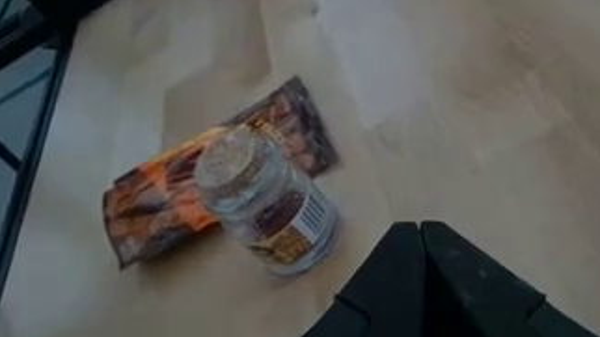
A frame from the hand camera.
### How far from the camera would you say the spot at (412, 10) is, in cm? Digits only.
34.5

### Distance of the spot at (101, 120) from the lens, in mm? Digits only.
472

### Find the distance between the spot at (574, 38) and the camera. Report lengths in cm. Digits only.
26.6

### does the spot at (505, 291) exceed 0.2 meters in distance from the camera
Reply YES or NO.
NO

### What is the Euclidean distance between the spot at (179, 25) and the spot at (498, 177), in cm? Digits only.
34.2

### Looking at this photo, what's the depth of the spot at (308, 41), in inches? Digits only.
15.1

